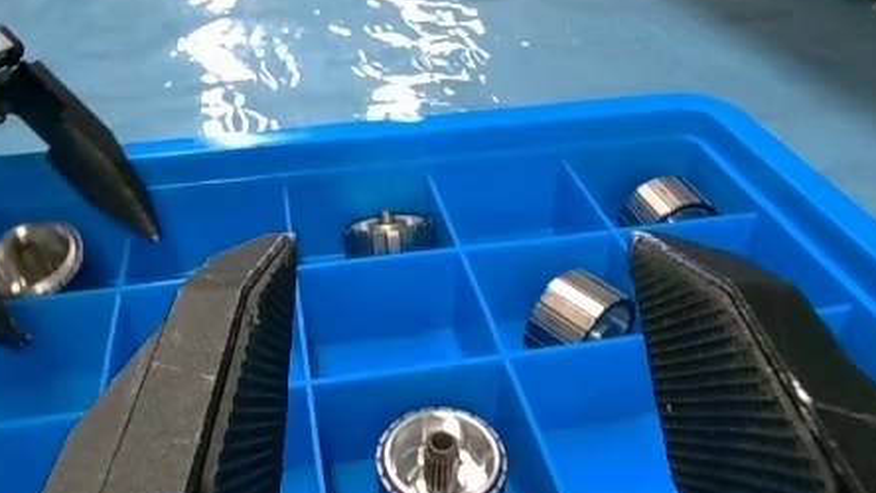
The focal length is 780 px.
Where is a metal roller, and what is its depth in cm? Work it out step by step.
Location: (577, 308)
Edge pixels: (575, 270), (581, 341)
Span in the image = sqrt((581 - 575)^2 + (341 - 270)^2) = 71 px
Actual span ≈ 2.2 cm
Depth = focal length * actual span / span in the image = 780 * 2.2 / 71 = 24.2 cm
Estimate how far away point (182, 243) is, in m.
0.270
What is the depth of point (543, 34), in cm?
49.2
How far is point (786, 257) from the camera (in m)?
0.236
